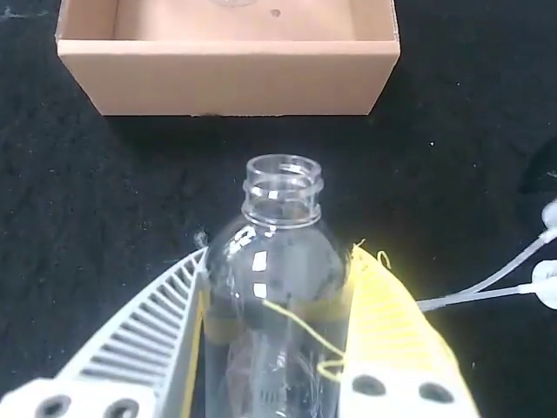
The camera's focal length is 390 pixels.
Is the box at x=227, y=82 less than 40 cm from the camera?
yes

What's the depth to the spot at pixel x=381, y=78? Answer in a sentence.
From the lens, the spot at pixel x=381, y=78 is about 20.5 cm away.

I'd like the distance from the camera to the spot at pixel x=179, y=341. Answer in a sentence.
The camera sees the spot at pixel x=179, y=341 at a depth of 9.1 cm.

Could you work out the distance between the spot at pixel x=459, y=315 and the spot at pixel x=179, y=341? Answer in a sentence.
The distance from the spot at pixel x=459, y=315 to the spot at pixel x=179, y=341 is 16.1 cm.

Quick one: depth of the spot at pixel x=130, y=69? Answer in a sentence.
In this image, the depth of the spot at pixel x=130, y=69 is roughly 19.3 cm.

